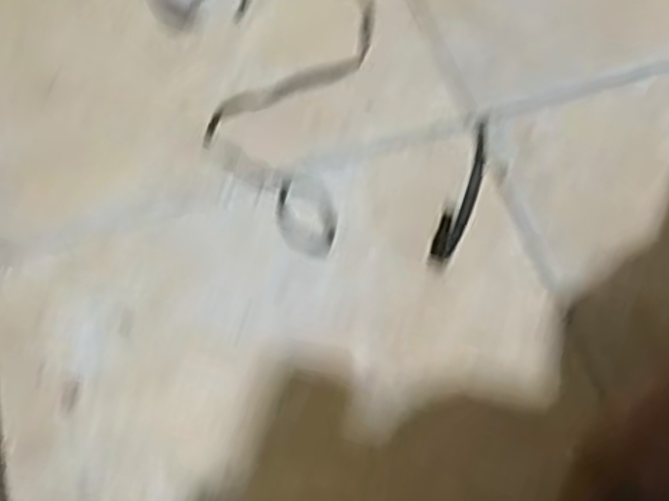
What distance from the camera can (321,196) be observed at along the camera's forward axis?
645 millimetres

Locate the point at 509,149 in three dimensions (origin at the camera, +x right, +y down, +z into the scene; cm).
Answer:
(12.1, -7.0, 66.4)

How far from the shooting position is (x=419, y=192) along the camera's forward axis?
643 mm

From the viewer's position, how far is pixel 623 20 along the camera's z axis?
719 mm

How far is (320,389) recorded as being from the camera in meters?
0.570

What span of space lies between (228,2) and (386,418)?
0.353 meters

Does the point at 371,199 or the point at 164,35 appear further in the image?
the point at 164,35

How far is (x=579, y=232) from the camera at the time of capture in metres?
0.622

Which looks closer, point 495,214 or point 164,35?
point 495,214

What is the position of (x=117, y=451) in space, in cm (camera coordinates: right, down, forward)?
(-12.6, 11.7, 56.6)

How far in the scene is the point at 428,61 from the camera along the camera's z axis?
2.295 feet

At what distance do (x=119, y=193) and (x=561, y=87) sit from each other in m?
0.319

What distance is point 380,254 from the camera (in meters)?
0.620

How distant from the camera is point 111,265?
623mm

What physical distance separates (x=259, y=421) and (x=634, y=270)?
0.830 ft

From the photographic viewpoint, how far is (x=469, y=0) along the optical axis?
2.396 ft

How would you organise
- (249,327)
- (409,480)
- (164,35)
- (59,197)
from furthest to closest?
(164,35)
(59,197)
(249,327)
(409,480)

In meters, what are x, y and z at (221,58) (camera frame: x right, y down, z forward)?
(-0.082, -0.141, 0.709)

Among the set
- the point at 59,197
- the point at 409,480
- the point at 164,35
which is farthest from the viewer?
the point at 164,35

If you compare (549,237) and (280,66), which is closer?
(549,237)

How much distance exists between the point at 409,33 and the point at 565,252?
8.24 inches

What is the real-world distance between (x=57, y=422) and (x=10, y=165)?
0.195 m

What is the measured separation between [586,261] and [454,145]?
0.402 feet
